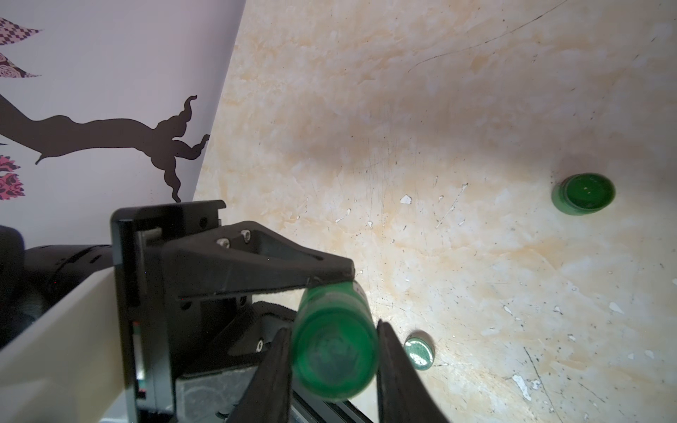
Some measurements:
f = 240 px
distance camera to pixel (336, 178):
356mm
depth reading for pixel (600, 151):
220mm
deeper of pixel (269, 57) and pixel (607, 14):
Pixel (269, 57)
foreground pick, pixel (546, 201) vs pixel (148, 159):
Pixel (546, 201)
Euclidean pixel (415, 310)–pixel (546, 201):
173mm
pixel (415, 310) depth from viewpoint:
286mm
